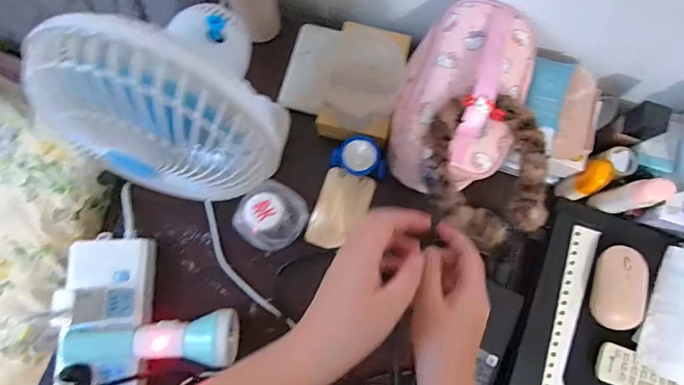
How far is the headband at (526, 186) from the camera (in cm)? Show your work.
Edge pixels: (498, 95), (498, 247)
Real size ≈ 17.1 cm
Size in the image = 247 - 95 = 152 px
Focal length ≈ 440 px
Depth = focal length * real size / size in the image = 440 * 17.1 / 152 = 49.5 cm
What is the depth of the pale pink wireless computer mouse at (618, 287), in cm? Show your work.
Edge pixels: (618, 244), (618, 330)
Real size ≈ 10.7 cm
Size in the image = 330 - 244 = 86 px
Depth = focal length * real size / size in the image = 440 * 10.7 / 86 = 54.7 cm
